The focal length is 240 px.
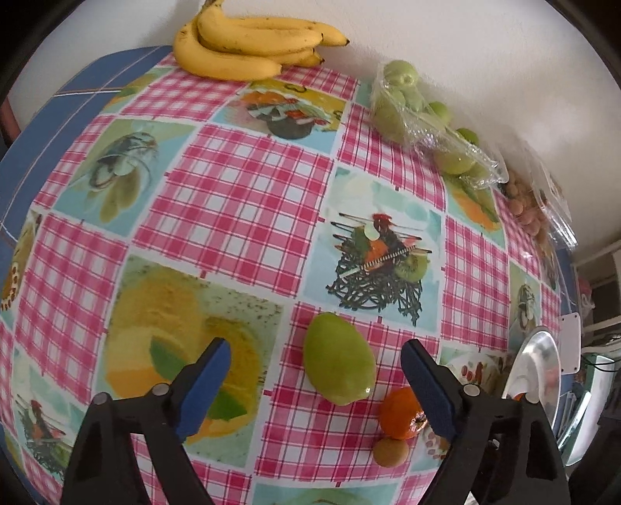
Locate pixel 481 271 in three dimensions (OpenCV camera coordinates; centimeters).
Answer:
(18.1, -0.2, 21.2)

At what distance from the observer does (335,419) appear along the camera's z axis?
138mm

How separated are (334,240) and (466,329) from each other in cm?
15.0

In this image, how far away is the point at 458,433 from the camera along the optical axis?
55mm

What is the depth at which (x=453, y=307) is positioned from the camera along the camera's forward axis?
0.623 feet

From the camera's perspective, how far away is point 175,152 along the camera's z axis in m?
0.156

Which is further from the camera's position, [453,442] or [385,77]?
[385,77]

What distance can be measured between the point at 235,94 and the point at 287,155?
11.2 cm

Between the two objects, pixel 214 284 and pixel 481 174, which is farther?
pixel 481 174

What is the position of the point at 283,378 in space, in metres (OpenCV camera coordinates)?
(-0.019, 0.066, 0.138)

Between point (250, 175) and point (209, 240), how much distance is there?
0.061 m

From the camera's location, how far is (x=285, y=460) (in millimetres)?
121

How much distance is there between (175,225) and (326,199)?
4.53 inches

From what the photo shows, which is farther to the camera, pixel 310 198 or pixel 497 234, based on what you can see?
pixel 497 234

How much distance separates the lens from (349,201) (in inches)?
7.32

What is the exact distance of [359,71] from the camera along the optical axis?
250mm

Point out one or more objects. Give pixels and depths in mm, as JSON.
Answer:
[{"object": "green mango", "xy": [338, 359], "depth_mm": 117}]

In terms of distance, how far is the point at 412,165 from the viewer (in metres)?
0.223
